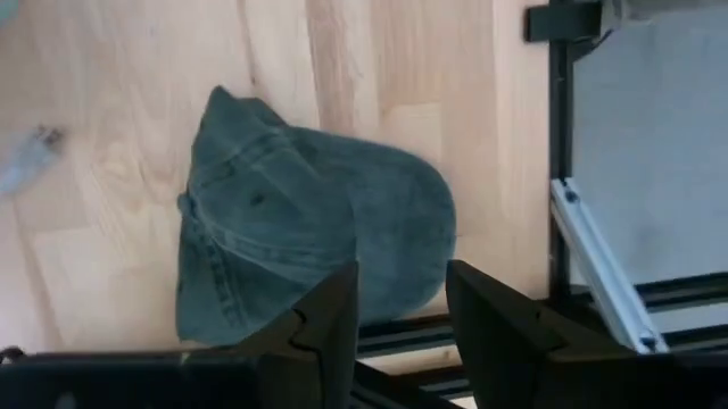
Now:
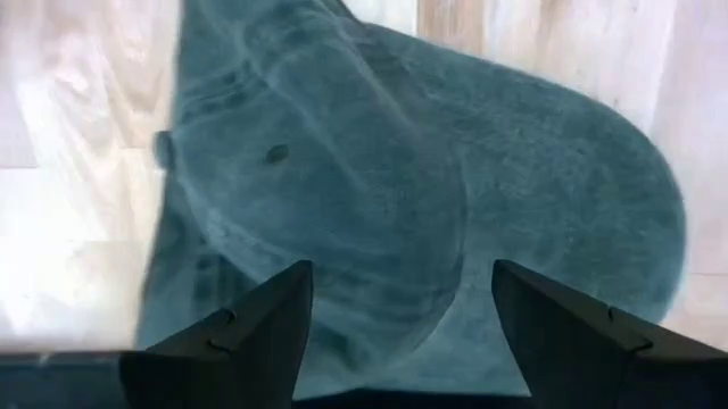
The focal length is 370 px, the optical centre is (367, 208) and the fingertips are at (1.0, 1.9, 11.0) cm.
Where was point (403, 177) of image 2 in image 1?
[323, 202]
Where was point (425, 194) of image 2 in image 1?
[335, 210]
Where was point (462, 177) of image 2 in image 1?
[349, 199]
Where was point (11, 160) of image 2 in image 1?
[69, 224]
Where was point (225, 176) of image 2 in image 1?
[233, 212]
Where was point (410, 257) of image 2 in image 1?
[331, 239]
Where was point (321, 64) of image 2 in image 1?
[281, 159]
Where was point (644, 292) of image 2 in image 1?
[442, 240]
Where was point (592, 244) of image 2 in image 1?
[414, 223]
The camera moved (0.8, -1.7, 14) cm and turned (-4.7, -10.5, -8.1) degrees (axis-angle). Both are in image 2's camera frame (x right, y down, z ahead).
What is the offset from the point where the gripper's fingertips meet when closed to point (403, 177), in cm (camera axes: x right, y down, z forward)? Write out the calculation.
Same point in image 1: (323, 202)
Lens distortion: small
Without the rotation = (323, 202) rotated by (4.7, 10.5, 8.1) degrees = (394, 170)
Disparity in x = 394 - 403 = -9 px, too small to triangulate
Depth by eye ≈ 15.0 cm
Right of the camera = (x - centre x) * depth / focal length = (403 - 367) * 15.0 / 370 = 1.5 cm
Down from the camera = (y - centre y) * depth / focal length = (177 - 208) * 15.0 / 370 = -1.3 cm
From the fingertips = (right, down, depth) - fingertips = (1.5, -1.3, 15.0) - (1.0, 1.9, 11.0) = (0.5, -3.2, 4.0) cm
Is that point where the fingertips would close? no
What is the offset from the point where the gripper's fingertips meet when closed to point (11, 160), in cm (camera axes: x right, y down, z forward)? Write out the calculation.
Same point in image 1: (69, 224)
Lens distortion: small
Without the rotation = (69, 224) rotated by (4.7, 10.5, 8.1) degrees = (169, 161)
Disparity in x = 169 - 11 = 158 px
Pixels from centre = 169 - 367 = -198 px
Depth = (focal length * move right - pixels from centre * move ahead) / disparity = (370 * 0.8 - (-198) * 14) / 158 = (296 - (-2772)) / 158 = 3068 / 158 = 19.4 cm
Right of the camera ≈ -18.9 cm
Down from the camera ≈ -2.5 cm
From the fingertips = (right, down, depth) - fingertips = (-18.9, -2.5, 19.4) - (1.0, 1.9, 11.0) = (-19.9, -4.4, 8.4) cm
Is that point where the fingertips would close? no
